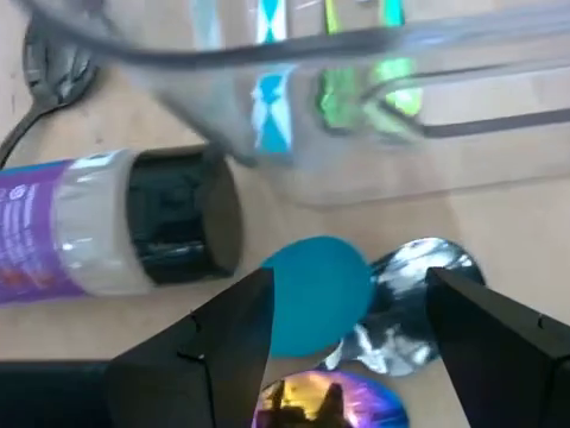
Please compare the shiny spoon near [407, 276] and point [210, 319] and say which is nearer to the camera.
Point [210, 319].
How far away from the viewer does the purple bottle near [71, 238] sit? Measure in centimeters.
11.1 centimeters.
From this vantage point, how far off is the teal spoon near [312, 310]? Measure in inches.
4.7 inches.
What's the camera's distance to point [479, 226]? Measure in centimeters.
13.4 centimeters.
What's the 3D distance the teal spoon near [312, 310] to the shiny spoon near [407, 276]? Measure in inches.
1.3 inches.
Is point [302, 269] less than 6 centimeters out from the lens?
No.
